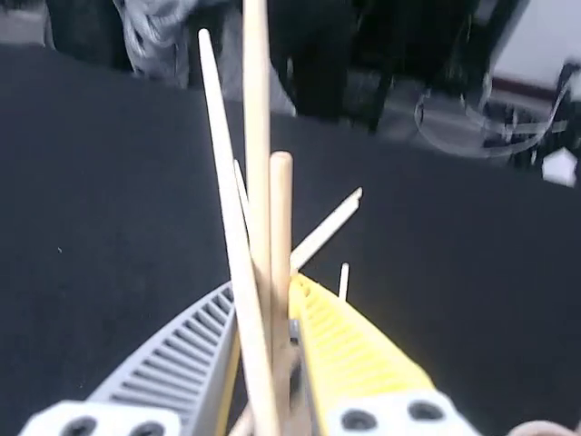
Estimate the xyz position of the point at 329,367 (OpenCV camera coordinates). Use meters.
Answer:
(0.009, 0.033, 0.091)

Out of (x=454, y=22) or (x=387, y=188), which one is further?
(x=454, y=22)

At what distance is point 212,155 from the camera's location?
399 millimetres

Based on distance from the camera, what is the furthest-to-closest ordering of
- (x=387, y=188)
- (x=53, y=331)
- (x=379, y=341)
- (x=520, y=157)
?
(x=520, y=157) > (x=387, y=188) > (x=53, y=331) > (x=379, y=341)

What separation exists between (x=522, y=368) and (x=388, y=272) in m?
0.118

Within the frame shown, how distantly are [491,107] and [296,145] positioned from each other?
4.365 feet

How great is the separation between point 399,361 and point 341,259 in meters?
0.255

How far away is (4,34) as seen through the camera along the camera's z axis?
61.79 inches

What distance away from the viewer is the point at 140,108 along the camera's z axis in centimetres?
42.7

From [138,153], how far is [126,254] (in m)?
0.111

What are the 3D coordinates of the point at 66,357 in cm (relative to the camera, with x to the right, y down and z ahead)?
(-15.1, 9.4, 28.0)

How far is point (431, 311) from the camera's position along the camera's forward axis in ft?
1.066

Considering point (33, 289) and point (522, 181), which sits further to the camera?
point (522, 181)

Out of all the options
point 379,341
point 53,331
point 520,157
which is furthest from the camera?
point 520,157

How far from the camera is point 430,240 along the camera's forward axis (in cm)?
36.5

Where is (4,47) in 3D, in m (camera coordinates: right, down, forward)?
(-0.328, -0.196, 0.469)

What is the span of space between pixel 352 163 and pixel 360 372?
334mm

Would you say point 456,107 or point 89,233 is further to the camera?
point 456,107

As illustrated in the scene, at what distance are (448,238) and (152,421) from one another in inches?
13.43

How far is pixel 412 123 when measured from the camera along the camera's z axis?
1.453 metres

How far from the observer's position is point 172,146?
15.78 inches

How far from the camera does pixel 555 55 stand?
4.524 feet

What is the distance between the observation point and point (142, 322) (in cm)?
29.9
